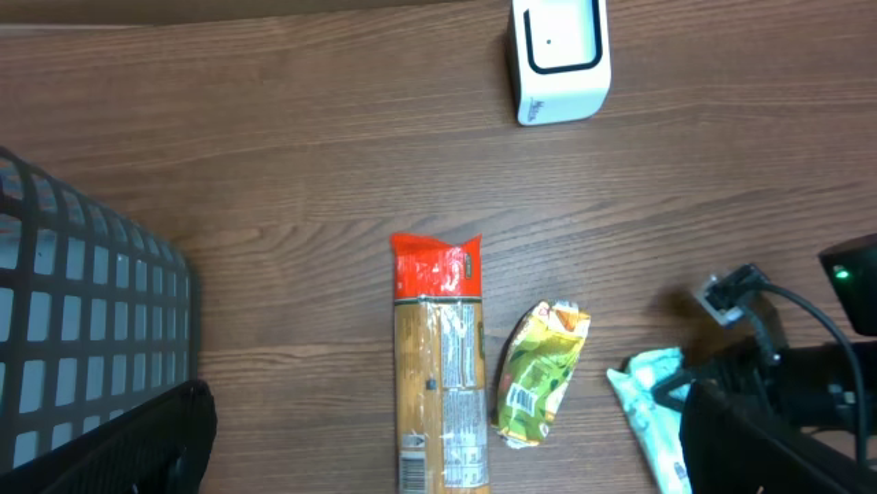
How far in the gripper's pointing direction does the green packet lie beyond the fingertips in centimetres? 25.3
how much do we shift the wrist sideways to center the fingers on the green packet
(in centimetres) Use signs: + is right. 9.6
